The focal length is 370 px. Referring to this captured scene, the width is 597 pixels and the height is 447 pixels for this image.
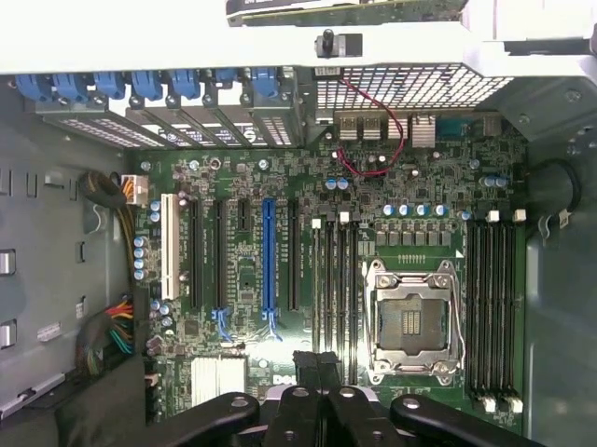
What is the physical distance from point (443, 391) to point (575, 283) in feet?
0.430

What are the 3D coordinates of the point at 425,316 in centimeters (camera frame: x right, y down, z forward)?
(10.4, 7.2, 29.7)

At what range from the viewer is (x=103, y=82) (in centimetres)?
18.4

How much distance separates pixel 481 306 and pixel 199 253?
0.769 ft

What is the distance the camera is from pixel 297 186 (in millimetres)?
304

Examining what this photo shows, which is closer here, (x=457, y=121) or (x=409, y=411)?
(x=409, y=411)

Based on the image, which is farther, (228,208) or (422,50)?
(228,208)

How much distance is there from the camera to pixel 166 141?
279 millimetres

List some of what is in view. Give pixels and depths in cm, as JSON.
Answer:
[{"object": "empty CPU socket", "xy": [412, 321], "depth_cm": 29.7}]

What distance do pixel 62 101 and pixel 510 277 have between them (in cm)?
33.3

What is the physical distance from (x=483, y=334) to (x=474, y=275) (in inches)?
1.92

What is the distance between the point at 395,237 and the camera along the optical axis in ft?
0.966

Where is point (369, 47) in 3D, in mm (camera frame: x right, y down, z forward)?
(30, -74, 150)

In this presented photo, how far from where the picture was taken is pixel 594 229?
8.73 inches

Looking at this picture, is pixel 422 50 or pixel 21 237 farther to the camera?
pixel 21 237

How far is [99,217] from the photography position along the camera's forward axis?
268mm

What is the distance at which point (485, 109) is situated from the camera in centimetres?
26.1

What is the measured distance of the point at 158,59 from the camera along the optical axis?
154 mm
